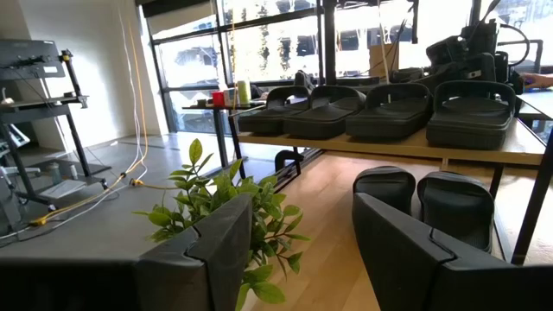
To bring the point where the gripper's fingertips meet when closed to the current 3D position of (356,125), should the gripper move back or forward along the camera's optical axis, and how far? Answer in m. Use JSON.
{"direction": "forward", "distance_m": 0.244}

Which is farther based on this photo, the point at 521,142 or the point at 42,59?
the point at 42,59

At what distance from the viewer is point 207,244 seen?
0.065 meters

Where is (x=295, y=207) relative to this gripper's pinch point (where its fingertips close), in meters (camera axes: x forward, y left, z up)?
(0.189, -0.007, -0.034)

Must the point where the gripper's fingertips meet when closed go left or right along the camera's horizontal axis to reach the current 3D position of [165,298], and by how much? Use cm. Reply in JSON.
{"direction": "left", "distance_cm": 2.7}

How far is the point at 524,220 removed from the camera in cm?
30.6

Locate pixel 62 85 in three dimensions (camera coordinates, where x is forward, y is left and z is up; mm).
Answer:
(3025, 2365, 792)

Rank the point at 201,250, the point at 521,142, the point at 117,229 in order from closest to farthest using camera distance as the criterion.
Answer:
the point at 201,250, the point at 521,142, the point at 117,229

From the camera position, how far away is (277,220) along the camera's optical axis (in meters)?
0.266

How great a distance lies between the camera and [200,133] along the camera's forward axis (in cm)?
404.7

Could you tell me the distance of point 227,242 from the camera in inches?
2.80

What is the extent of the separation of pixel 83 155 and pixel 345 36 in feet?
9.814

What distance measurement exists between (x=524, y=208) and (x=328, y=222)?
0.307 meters

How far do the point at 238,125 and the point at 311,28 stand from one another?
315.6cm

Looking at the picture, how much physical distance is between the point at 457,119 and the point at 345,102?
17.4cm

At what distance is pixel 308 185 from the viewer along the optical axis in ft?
1.981

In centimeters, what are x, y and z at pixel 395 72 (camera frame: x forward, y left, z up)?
(104.1, -43.5, 32.3)

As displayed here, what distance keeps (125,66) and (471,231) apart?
468.2cm

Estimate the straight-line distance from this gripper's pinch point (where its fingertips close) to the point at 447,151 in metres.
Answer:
0.269

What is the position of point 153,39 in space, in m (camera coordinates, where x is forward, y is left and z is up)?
(4.283, 1.937, 1.837)

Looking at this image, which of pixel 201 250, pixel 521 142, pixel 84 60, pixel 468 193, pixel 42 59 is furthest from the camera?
pixel 84 60

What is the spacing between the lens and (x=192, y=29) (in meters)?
3.965

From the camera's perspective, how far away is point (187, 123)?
13.555 feet

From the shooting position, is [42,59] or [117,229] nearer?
[117,229]

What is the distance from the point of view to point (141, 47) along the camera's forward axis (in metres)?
4.182

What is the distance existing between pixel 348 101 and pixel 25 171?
128.32 inches

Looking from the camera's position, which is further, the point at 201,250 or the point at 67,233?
the point at 67,233
